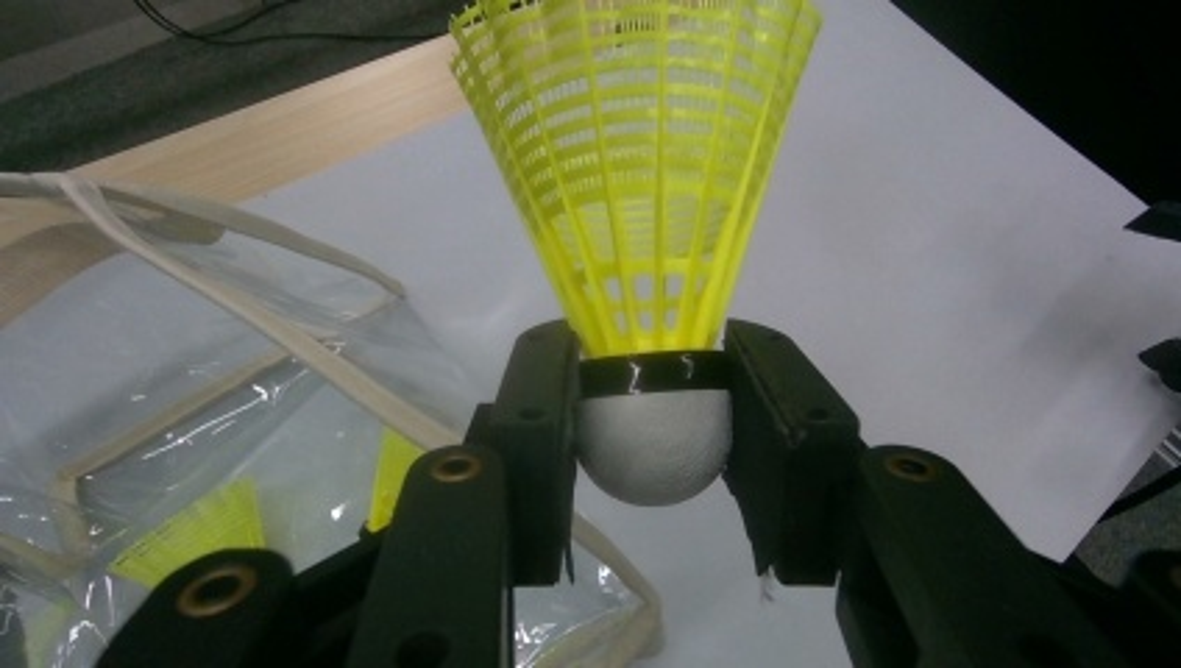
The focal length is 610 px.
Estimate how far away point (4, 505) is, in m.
0.305
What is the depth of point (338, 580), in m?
0.065
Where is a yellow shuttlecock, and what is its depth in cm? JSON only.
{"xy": [215, 524], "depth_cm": 30.6}
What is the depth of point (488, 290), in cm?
40.2
